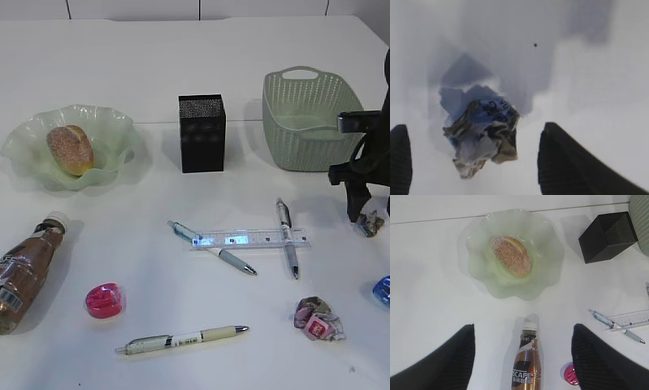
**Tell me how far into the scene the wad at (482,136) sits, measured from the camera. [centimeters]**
12.1

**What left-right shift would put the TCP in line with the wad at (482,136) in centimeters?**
right: 0.4

